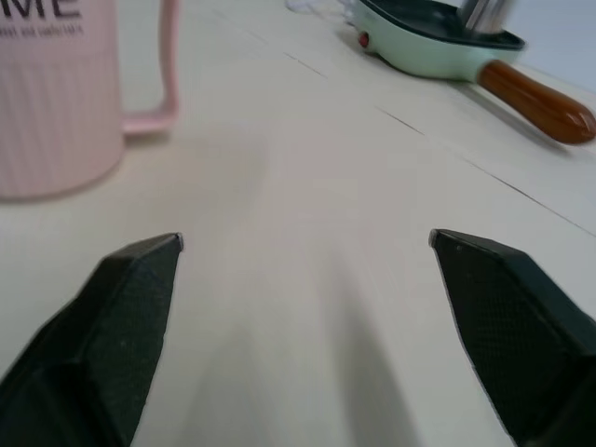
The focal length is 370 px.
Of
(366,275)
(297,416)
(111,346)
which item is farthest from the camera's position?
(366,275)

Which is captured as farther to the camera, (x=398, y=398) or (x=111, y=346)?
(x=398, y=398)

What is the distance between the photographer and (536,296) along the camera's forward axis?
63mm

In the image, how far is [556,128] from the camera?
30.6 cm

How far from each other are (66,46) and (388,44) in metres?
0.336

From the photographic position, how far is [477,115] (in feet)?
1.122

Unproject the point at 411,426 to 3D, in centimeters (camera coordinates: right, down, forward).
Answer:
(3.7, 6.4, 11.4)

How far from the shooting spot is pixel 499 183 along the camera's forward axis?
0.815 feet

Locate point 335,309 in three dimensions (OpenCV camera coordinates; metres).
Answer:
(0.017, 0.035, 0.146)

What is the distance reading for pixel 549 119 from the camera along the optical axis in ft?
1.013

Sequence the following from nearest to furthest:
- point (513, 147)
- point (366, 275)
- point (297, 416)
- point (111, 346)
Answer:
point (111, 346) < point (297, 416) < point (366, 275) < point (513, 147)

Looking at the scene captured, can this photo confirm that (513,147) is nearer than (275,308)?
No

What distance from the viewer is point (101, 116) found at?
0.161 m

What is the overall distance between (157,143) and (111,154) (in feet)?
0.139

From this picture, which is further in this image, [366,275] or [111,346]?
[366,275]

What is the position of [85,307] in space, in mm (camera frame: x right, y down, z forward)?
(-35, 15, 62)

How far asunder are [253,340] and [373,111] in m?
0.239

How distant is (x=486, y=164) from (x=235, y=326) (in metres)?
0.227

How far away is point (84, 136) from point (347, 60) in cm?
32.2

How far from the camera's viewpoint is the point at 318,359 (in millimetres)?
128

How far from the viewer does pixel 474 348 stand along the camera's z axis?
3.15 inches

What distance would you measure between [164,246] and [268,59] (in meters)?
0.326

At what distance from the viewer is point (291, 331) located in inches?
5.33
